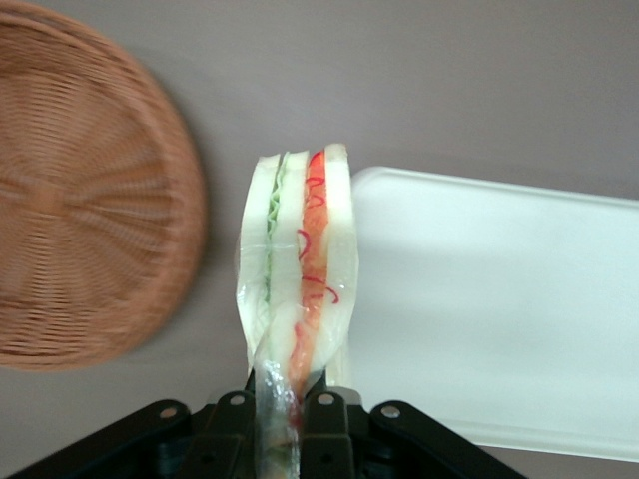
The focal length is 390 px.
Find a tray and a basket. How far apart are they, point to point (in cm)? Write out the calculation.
Tray: pixel (498, 308), depth ≈ 37.3 cm
Basket: pixel (79, 200), depth ≈ 34.4 cm
Offset across the image ≈ 40.1 cm
Depth offset = 37.3 - 34.4 = 2.9 cm
Total distance = sqrt(offset across the image^2 + depth offset^2) = sqrt(40.1^2 + 2.9^2) = 40.2 cm
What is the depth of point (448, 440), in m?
0.10
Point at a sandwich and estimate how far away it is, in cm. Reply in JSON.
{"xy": [299, 270], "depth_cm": 14.2}
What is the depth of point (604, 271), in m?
0.36
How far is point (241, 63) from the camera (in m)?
0.34
